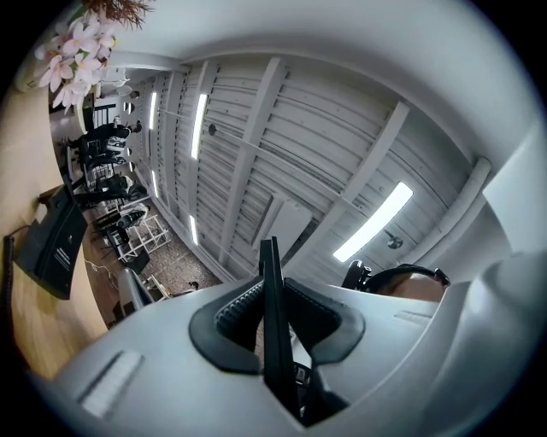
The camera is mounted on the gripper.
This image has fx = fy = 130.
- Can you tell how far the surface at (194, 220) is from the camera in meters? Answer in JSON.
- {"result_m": 3.24}
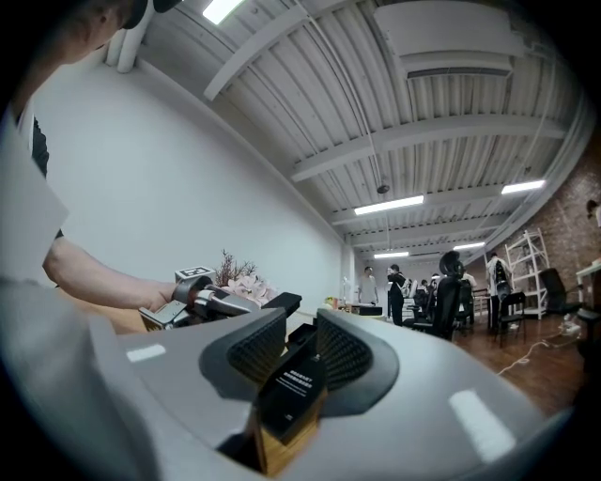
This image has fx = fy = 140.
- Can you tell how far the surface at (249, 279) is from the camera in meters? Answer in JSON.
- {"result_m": 0.44}
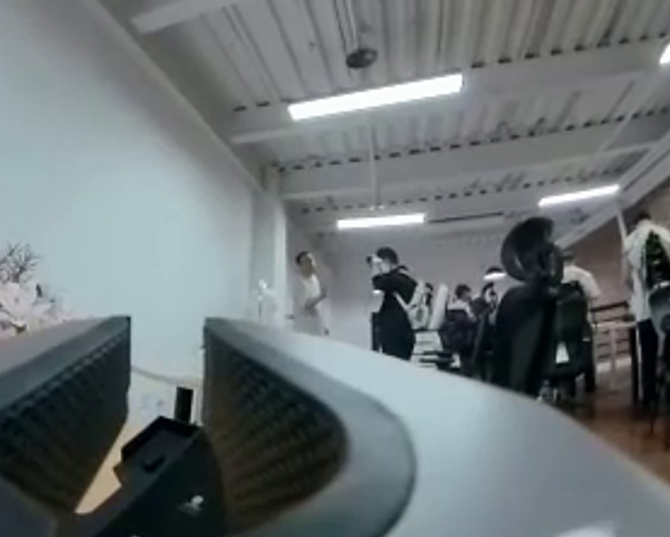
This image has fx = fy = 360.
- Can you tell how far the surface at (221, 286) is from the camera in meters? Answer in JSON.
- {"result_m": 3.51}
